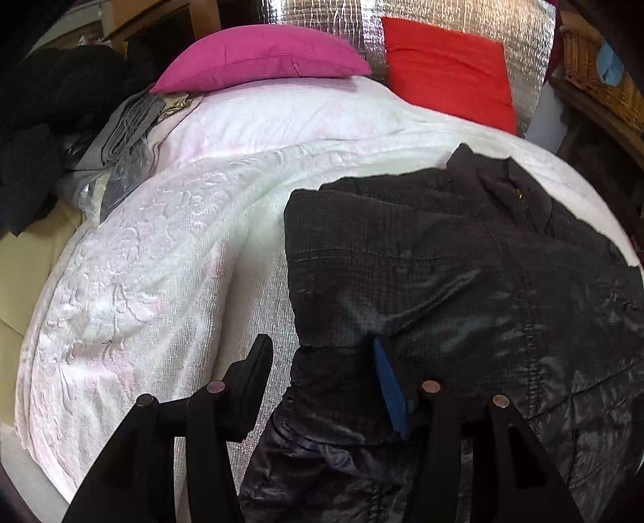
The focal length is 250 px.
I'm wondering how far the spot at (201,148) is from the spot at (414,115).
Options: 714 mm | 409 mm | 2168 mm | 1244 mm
409 mm
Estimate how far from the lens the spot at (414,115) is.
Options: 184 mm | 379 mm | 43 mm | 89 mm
379 mm
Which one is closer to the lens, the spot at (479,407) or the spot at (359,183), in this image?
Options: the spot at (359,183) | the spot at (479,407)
the spot at (479,407)
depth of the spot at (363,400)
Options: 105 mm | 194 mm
105 mm
